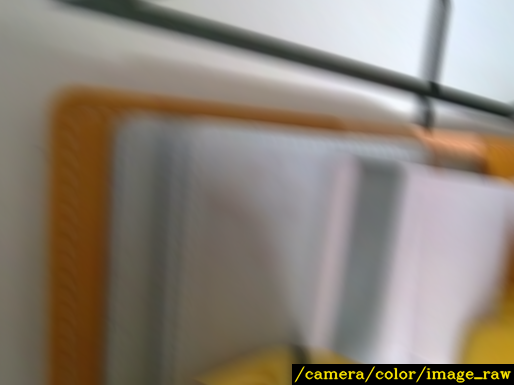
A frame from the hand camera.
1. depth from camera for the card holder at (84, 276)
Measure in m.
0.083
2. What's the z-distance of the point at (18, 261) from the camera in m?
0.082
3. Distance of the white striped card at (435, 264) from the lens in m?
0.104
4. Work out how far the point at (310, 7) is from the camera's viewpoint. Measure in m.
0.099
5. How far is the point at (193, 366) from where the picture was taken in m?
0.085
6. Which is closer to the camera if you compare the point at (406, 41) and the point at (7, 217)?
point at (7, 217)
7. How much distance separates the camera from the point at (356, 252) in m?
0.095
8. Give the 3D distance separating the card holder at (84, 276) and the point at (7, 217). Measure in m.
0.016
